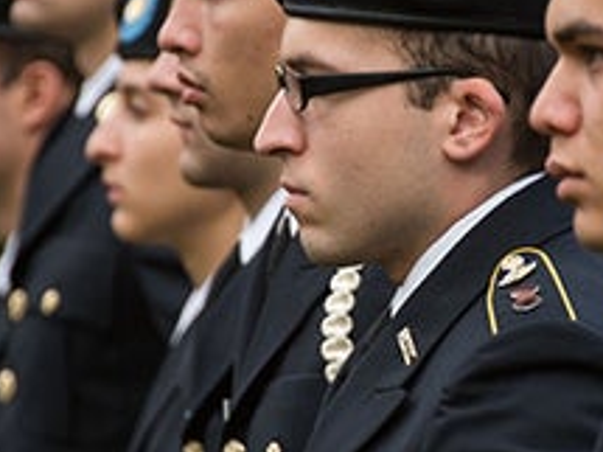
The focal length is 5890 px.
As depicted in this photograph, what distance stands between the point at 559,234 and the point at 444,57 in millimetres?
328

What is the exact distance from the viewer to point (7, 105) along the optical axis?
1235cm

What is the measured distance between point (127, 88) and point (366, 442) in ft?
10.2

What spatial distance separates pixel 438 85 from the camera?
7.57 metres

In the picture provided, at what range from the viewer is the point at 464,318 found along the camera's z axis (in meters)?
7.30

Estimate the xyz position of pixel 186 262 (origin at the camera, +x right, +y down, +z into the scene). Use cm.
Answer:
(-20, 6, 1029)

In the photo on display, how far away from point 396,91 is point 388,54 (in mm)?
69

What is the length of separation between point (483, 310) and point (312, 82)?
52cm

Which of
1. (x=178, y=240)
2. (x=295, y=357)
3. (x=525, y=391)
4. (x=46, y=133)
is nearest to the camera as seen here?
(x=525, y=391)

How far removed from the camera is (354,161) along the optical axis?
7.51m

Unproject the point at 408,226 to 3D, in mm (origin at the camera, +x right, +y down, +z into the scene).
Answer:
(136, 0, 7498)

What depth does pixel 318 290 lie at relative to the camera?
852 centimetres

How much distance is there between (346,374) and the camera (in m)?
7.76

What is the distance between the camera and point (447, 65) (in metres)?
7.59

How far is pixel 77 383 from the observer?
10793mm

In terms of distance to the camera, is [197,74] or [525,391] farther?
[197,74]

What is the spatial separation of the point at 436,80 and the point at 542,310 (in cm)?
62

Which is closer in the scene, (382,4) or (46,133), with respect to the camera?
(382,4)

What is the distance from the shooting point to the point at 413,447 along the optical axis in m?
7.05

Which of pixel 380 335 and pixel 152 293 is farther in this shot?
pixel 152 293

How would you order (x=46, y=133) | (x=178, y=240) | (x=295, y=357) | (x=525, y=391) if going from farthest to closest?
(x=46, y=133), (x=178, y=240), (x=295, y=357), (x=525, y=391)

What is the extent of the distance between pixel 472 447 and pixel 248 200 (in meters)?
2.63

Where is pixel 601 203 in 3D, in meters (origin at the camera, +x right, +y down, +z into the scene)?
(0.31, -0.02, 6.18)
